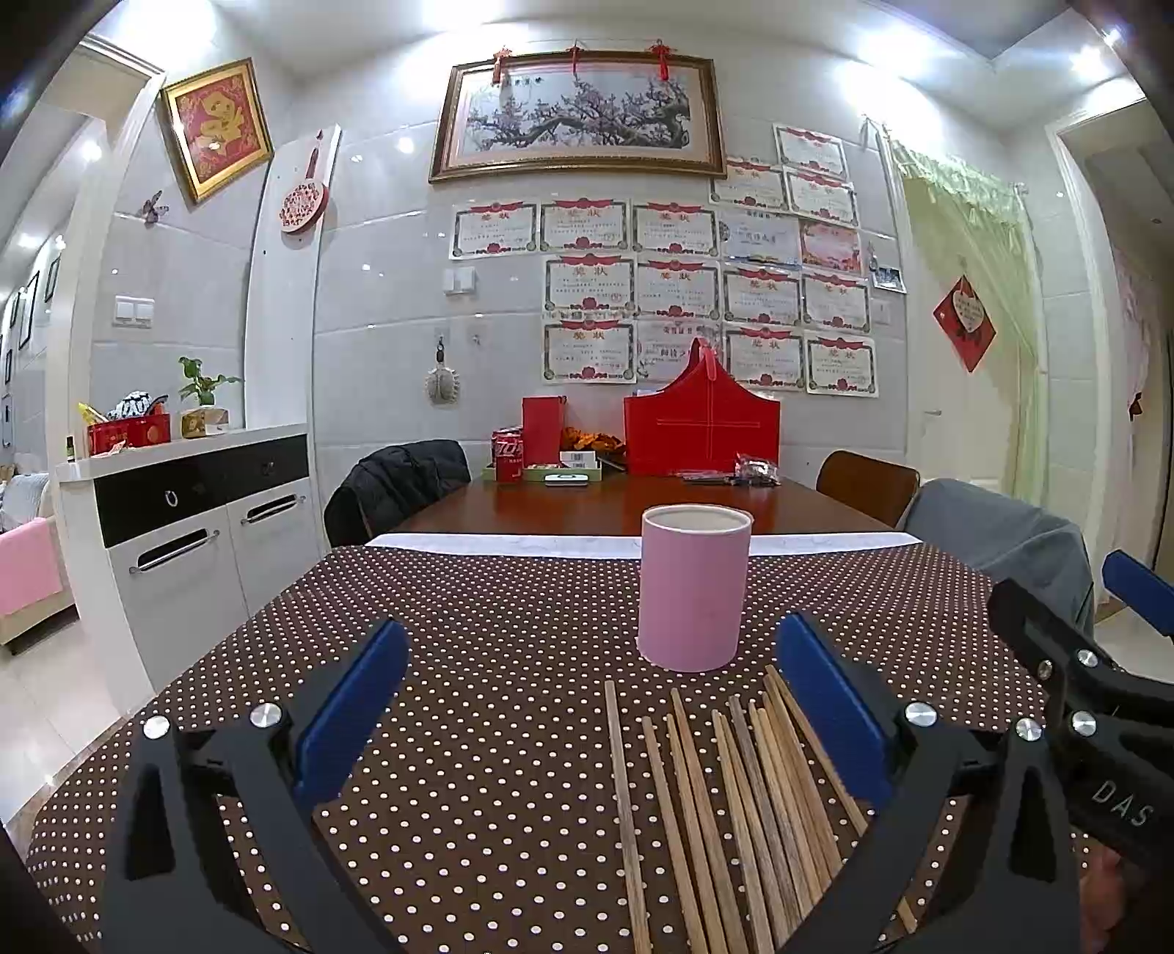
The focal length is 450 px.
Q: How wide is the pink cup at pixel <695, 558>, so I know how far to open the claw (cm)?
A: ~7.5 cm
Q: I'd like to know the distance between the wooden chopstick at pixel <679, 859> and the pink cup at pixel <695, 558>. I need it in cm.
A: ~18.6 cm
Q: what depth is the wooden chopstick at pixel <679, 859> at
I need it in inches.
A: ~5.8 in
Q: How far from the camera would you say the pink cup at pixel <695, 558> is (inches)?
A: ~11.3 in
